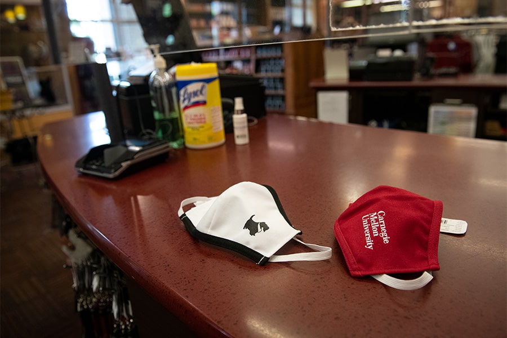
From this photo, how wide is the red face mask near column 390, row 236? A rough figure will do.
5 inches
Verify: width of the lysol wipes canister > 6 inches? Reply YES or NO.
NO
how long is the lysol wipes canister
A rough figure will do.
7 inches
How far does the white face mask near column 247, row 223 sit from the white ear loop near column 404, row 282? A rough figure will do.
9 inches
